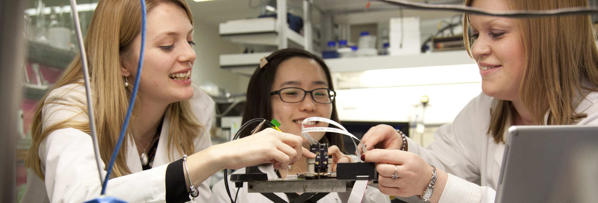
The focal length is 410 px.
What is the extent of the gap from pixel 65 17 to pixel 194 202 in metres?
1.77

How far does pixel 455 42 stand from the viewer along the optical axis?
8.86ft

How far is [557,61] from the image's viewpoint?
103 cm

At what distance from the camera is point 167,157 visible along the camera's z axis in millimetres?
1225

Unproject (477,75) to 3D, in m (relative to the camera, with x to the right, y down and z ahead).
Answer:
(1.17, -0.17, 2.71)

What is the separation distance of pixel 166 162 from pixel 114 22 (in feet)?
1.36

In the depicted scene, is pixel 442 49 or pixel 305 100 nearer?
pixel 305 100

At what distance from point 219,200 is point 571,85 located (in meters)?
1.05

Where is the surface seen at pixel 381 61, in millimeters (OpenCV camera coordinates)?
(547, -267, 2752)

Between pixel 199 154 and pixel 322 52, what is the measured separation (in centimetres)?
222

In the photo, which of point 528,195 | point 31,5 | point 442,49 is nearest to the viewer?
point 528,195

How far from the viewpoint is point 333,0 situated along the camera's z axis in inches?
119

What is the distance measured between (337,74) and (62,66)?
5.53 ft

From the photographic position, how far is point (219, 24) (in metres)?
2.53

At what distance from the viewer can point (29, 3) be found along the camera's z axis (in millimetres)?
566

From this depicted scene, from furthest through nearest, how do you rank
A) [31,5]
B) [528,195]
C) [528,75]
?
[31,5] → [528,75] → [528,195]

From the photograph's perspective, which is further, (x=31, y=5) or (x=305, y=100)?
(x=31, y=5)

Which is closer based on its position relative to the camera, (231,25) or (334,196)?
(334,196)

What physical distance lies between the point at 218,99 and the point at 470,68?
180 cm

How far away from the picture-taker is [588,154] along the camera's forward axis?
643 millimetres

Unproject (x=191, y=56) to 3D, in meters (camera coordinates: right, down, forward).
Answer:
(-0.29, -0.12, 1.13)

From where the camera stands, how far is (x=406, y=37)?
2.82m

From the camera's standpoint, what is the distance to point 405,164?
34.3 inches
